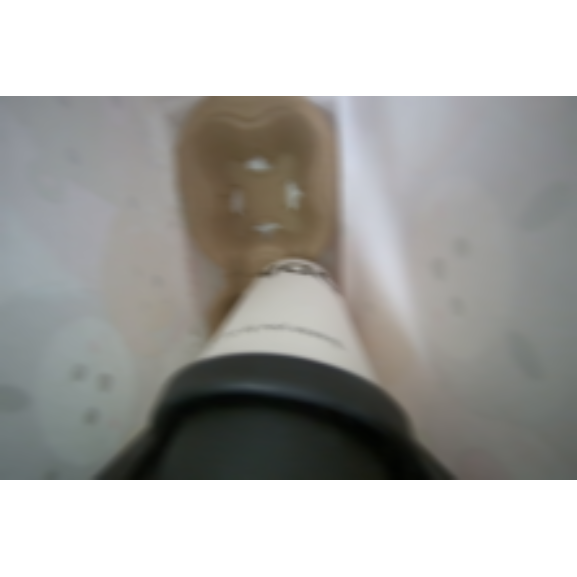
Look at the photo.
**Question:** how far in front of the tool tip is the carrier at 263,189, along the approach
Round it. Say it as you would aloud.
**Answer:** thirteen centimetres

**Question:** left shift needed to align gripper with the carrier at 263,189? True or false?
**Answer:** true

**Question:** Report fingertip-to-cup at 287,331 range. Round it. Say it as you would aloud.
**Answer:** four centimetres

